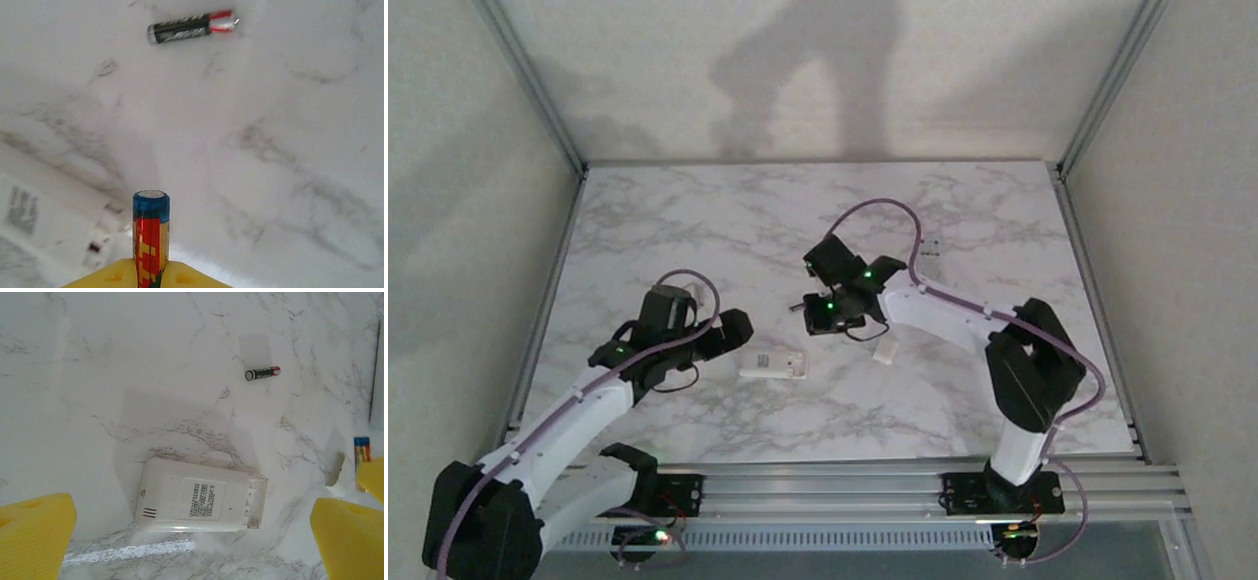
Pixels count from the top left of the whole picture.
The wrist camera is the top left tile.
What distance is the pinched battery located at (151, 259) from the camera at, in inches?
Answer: I'd estimate 3.3 in.
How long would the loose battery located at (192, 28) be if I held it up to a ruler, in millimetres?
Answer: It measures roughly 45 mm.
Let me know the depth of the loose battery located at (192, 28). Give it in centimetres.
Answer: 15.1 cm or so.
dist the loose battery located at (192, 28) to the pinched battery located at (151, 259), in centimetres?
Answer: 11.2 cm or so.
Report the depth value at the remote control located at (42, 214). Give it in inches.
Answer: Maybe 7.3 in.
